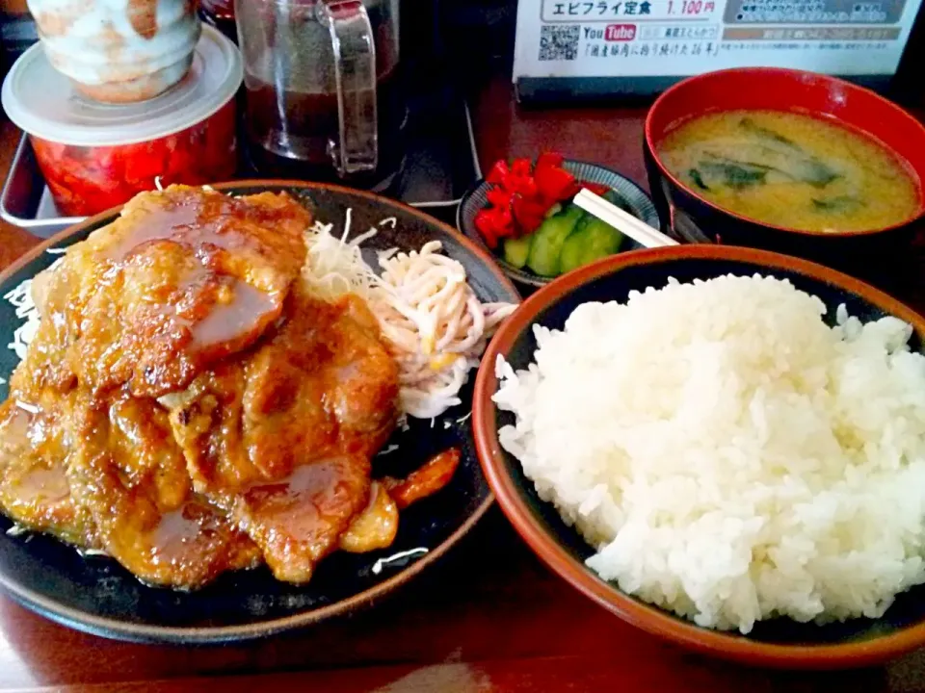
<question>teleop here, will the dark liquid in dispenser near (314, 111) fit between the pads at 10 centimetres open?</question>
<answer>yep</answer>
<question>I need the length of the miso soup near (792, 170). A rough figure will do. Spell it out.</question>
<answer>twelve centimetres</answer>
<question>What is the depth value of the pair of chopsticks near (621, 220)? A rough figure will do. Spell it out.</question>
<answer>fifty-five centimetres</answer>
